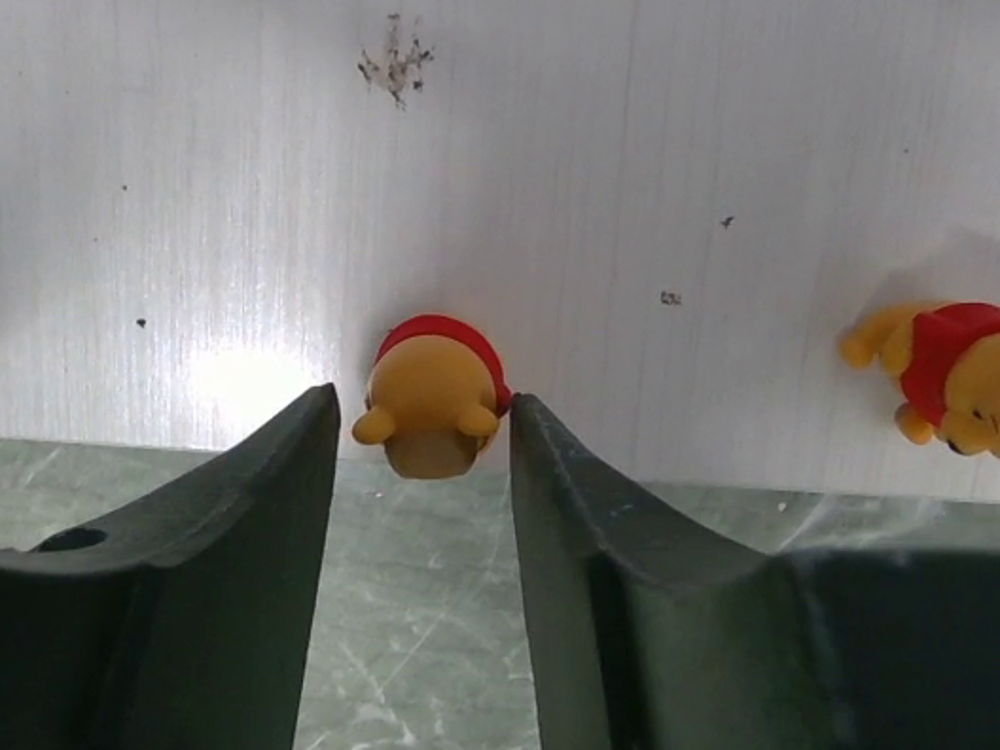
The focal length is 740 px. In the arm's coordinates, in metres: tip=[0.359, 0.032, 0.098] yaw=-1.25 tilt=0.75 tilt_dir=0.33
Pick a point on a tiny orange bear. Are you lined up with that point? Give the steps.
Tiny orange bear: at (974, 370)
Going straight down, the gripper lands at: (422, 407)
Offset right in the image: about 0.101 m
Offset up in the image: about 0.011 m
Image right, in the arm's axes = (cos(yaw), sin(yaw)) = (cos(-1.25), sin(-1.25)) = (0.315, -0.949)
Image up, in the arm's axes = (-sin(yaw), cos(yaw)) = (0.949, 0.315)
Move = offset right * image right + offset up * image up = 0.101 * (0.315, -0.949) + 0.011 * (0.949, 0.315) = (0.042, -0.092) m
Goal = tip + move = (0.359, 0.032) + (0.042, -0.092) = (0.401, -0.060) m
Length of the move = sqrt(0.042^2 + (-0.092)^2) = 0.101 m
Lined up (within 0.02 m)? 0.101 >= 0.02, so no
